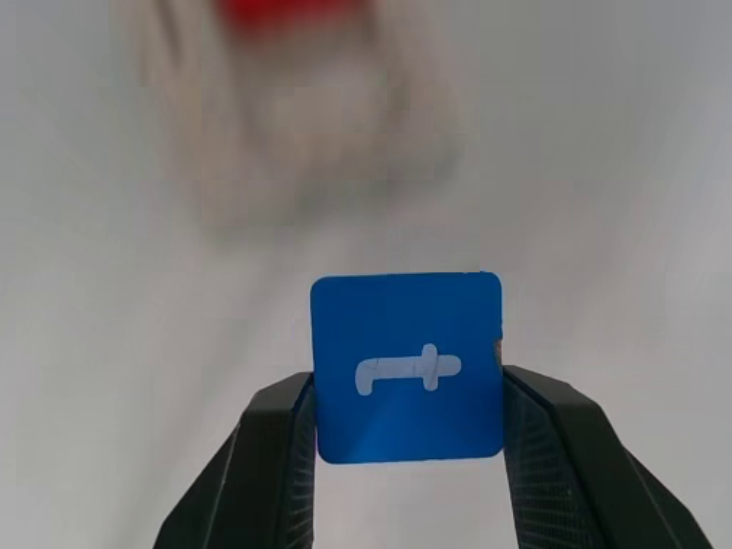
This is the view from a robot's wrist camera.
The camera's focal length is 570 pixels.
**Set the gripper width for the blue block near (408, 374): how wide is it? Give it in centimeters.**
Maybe 3.1 centimeters.

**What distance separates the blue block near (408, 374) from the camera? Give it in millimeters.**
It's about 97 millimeters away.

